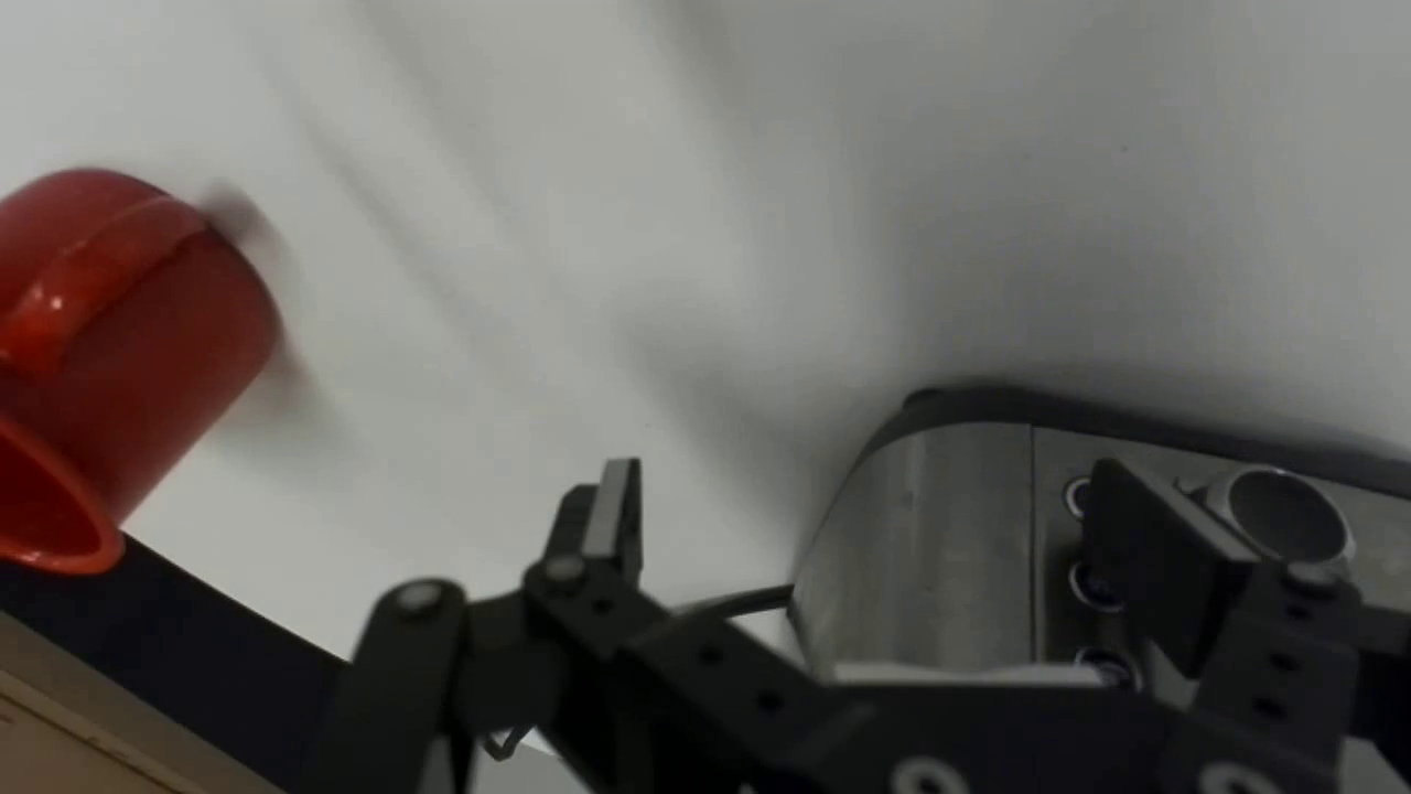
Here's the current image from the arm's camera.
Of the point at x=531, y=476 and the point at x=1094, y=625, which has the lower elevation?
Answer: The point at x=531, y=476 is lower.
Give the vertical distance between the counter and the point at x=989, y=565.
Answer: Its height is 5.5 cm.
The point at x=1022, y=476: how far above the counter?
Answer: It's 3.2 cm up.
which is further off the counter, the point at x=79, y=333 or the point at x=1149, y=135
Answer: It's the point at x=79, y=333.
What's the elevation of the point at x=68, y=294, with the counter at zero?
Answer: Its height is 5.4 cm.
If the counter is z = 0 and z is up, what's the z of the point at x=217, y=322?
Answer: Its height is 2.2 cm.
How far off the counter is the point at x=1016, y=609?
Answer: Its height is 6.4 cm.
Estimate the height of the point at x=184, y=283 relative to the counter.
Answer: Its height is 2.4 cm.
